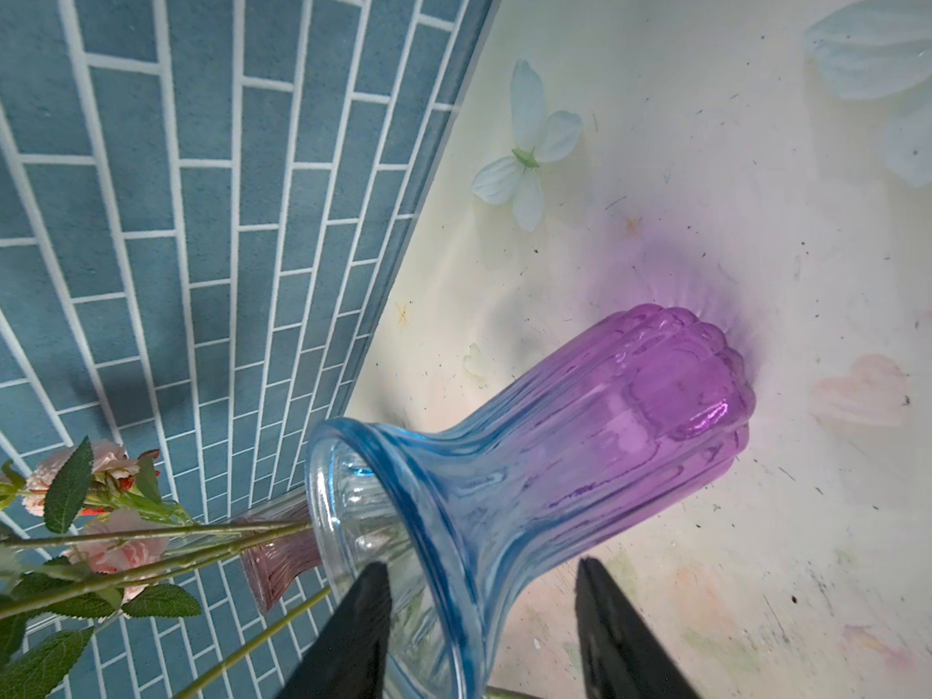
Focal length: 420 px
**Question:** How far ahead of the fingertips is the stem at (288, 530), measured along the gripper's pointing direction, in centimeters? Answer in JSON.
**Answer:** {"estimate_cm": 23.8}

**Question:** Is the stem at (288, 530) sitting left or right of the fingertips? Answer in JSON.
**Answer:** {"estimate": "left"}

